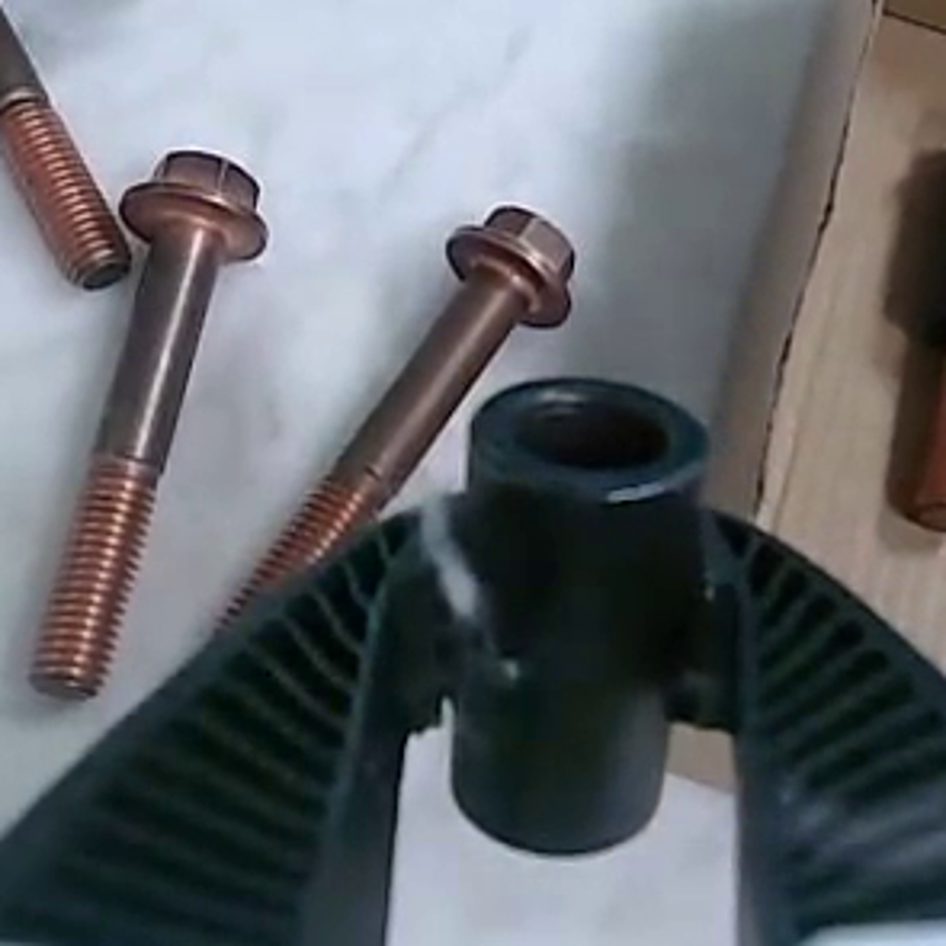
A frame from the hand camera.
**Question:** gripper aperture needed for the held sleeve? Roughly is fine.
**Answer:** 2 centimeters

**Question:** The held sleeve length?
a: 4 centimeters b: 7 centimeters
**Answer:** a: 4 centimeters

